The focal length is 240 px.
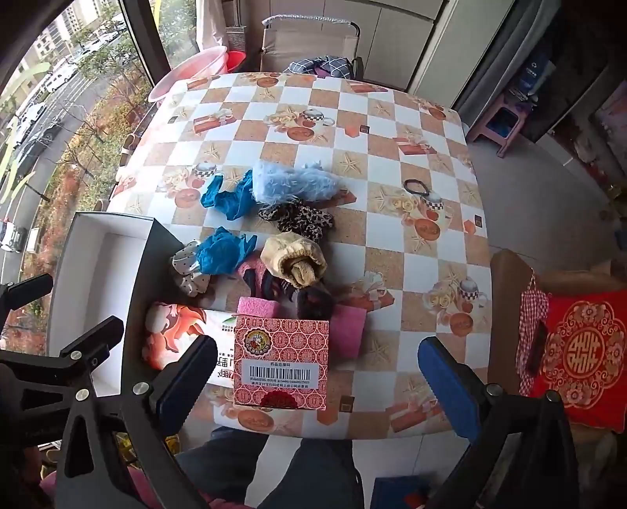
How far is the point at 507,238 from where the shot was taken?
3.530ft

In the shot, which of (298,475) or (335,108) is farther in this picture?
(335,108)

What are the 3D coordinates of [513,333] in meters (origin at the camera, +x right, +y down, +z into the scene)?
(0.529, 0.176, 0.472)

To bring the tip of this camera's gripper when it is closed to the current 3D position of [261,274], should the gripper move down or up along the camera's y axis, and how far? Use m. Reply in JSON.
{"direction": "up", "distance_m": 0.028}

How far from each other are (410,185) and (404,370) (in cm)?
32.9

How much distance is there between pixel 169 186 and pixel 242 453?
0.559m

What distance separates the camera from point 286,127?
1.399ft

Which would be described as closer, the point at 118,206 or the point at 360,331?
the point at 360,331

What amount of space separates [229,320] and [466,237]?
43.1 cm

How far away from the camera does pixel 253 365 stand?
179mm

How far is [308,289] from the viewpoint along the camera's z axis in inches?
11.23

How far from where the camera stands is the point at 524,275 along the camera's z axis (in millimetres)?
519

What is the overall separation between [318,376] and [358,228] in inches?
10.25

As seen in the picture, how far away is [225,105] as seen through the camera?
432 millimetres

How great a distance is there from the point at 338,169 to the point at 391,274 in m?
0.207

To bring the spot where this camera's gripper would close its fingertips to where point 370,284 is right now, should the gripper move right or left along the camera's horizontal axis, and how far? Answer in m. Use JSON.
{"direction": "right", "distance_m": 0.082}

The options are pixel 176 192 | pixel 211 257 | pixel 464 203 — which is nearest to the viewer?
pixel 211 257

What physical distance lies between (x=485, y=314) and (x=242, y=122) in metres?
0.613

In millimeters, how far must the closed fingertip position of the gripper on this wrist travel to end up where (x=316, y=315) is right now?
174

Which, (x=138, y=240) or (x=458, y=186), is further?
(x=458, y=186)

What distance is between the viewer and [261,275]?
31.1 centimetres

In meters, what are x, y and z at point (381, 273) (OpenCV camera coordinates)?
(0.101, 0.008, 0.367)

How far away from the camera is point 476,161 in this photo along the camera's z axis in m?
1.181

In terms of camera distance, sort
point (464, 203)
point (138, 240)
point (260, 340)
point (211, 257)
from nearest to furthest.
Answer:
point (260, 340)
point (211, 257)
point (138, 240)
point (464, 203)

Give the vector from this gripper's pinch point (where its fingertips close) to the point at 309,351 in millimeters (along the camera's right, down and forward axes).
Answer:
(-7, 31, 58)

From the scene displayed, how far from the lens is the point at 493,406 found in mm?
54

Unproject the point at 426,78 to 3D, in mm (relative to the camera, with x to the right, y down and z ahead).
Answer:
(626, -1083, 952)
